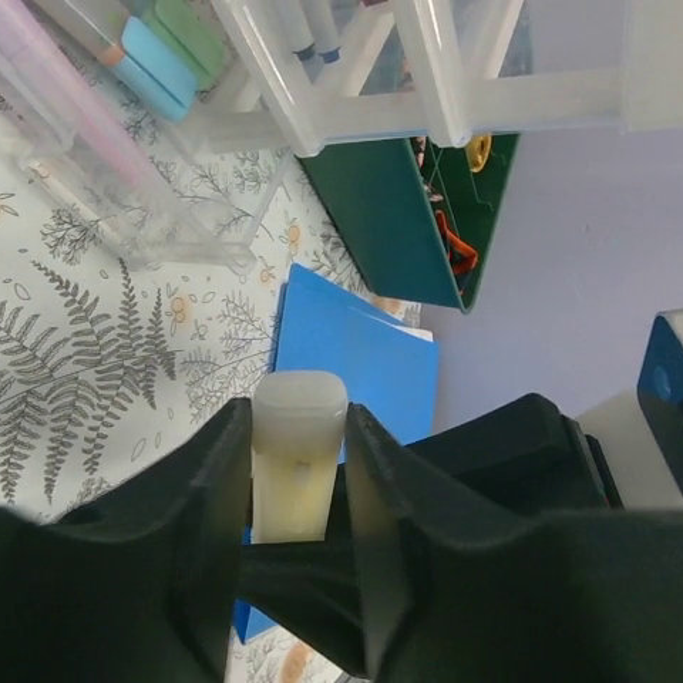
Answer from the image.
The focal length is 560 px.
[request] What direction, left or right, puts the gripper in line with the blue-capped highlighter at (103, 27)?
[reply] left
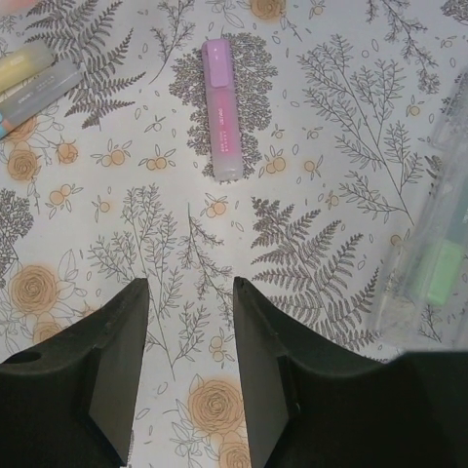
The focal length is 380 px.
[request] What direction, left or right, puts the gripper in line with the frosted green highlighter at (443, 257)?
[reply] right
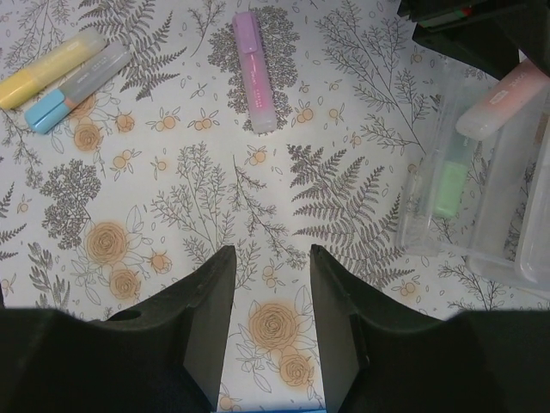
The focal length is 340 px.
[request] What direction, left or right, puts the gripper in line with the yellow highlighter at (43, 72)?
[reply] left
